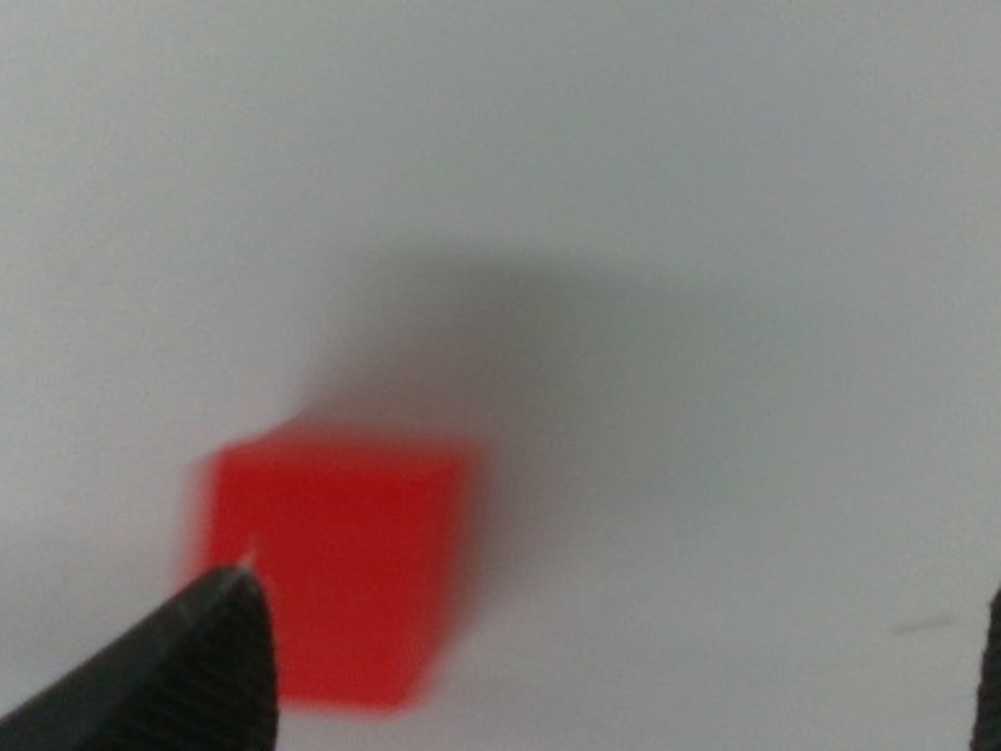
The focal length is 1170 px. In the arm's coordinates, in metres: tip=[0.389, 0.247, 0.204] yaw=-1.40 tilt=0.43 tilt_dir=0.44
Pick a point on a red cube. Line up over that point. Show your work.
Red cube: pixel (336, 504)
Where the gripper would land: (682, 505)
Gap right in the image ≈ -0.068 m
Gap up in the image ≈ 0.004 m
Image right, in the arm's axes = (cos(yaw), sin(yaw)) = (cos(-1.40), sin(-1.40)) = (0.170, -0.985)
Image up, in the arm's axes = (-sin(yaw), cos(yaw)) = (0.985, 0.170)
Move = gap right * image right + gap up * image up = -0.068 * (0.170, -0.985) + 0.004 * (0.985, 0.170) = (-0.008, 0.068) m
New position = tip + move = (0.389, 0.247) + (-0.008, 0.068) = (0.381, 0.315) m
Distance to move = sqrt((-0.008)^2 + 0.068^2) = 0.068 m
Lined up already (within 0.02 m)? 0.068 >= 0.02, so no
